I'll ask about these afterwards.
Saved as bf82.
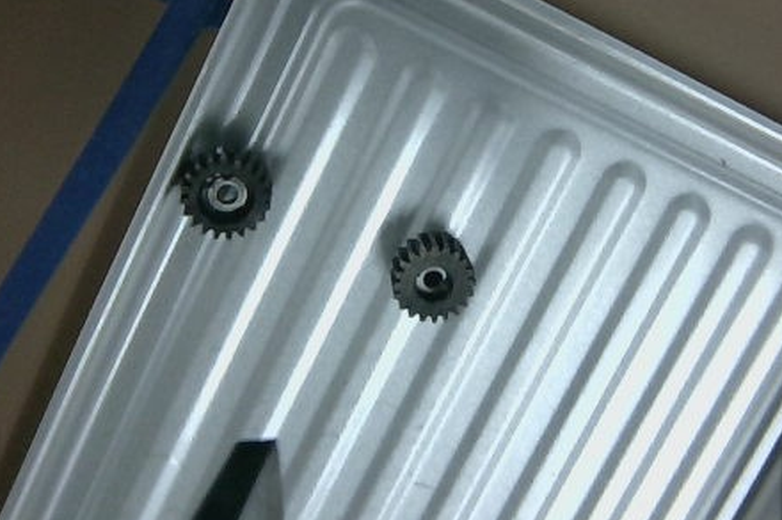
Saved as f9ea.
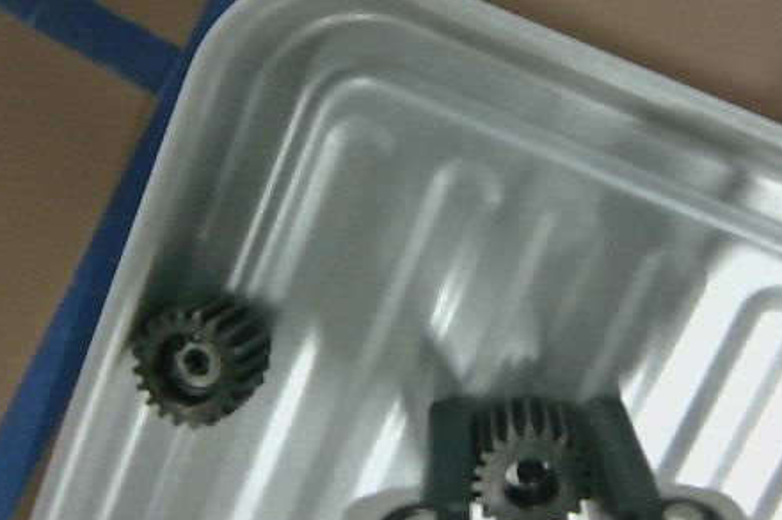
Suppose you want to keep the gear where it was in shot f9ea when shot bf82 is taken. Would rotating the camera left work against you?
yes
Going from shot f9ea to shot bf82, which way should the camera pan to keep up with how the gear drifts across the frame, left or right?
right
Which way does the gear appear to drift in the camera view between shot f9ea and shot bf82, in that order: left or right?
right
